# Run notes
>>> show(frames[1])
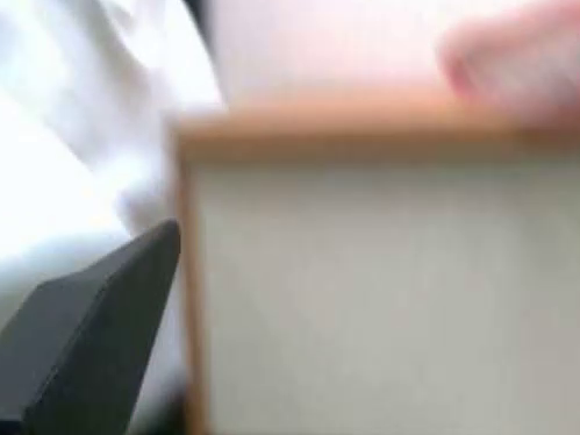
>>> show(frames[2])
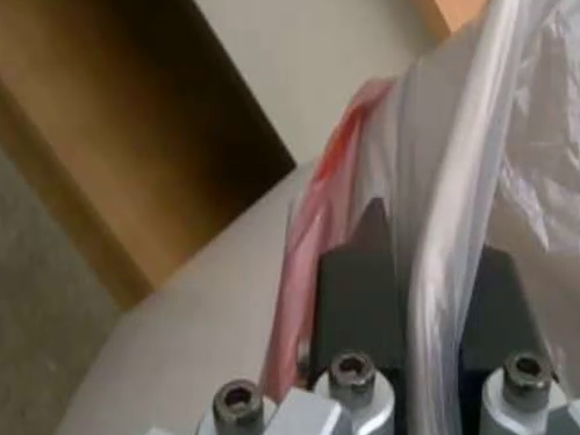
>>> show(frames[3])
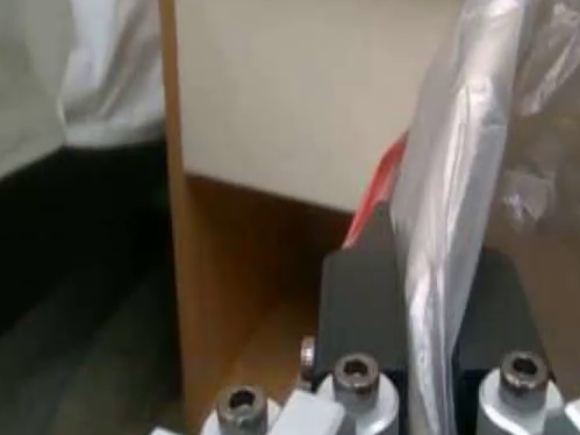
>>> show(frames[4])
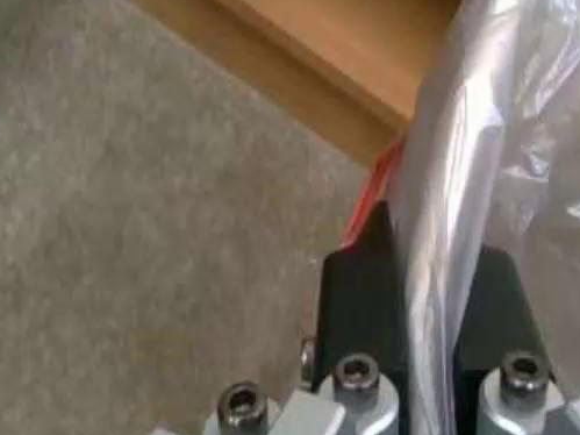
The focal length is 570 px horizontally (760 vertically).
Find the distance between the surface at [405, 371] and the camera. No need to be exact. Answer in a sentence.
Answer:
The photo places the surface at [405, 371] at a depth of 10 centimeters.
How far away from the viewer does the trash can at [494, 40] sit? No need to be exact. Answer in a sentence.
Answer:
The trash can at [494, 40] appears at a camera distance of 11 centimeters.
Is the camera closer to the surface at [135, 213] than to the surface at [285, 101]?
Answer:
Yep.
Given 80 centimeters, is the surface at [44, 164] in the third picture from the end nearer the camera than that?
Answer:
Yep.
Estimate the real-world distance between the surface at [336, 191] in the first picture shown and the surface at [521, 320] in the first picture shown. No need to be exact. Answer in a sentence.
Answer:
The real-world distance between the surface at [336, 191] in the first picture shown and the surface at [521, 320] in the first picture shown is approximately 12 centimeters.
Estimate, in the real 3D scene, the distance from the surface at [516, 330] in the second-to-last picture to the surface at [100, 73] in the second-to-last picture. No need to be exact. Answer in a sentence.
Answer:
In the real scene, the surface at [516, 330] in the second-to-last picture and the surface at [100, 73] in the second-to-last picture are separated by 41 centimeters, point to point.
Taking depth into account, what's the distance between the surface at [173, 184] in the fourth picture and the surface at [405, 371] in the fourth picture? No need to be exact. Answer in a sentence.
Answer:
The vector from the surface at [173, 184] in the fourth picture to the surface at [405, 371] in the fourth picture has a length of 35 centimeters.
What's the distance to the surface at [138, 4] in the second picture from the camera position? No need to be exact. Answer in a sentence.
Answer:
From the lens, the surface at [138, 4] in the second picture is about 76 centimeters away.
